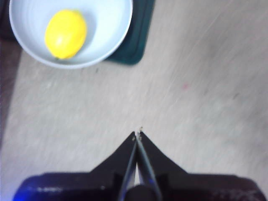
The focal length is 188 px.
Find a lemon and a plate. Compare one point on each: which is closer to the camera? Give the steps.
Lemon: at (65, 33), depth ≈ 27.7 cm
Plate: at (107, 25), depth ≈ 32.6 cm
Comparison: 27.7 < 32.6
Closer: lemon
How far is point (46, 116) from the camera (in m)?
0.327
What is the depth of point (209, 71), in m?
0.333
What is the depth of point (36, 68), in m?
0.333
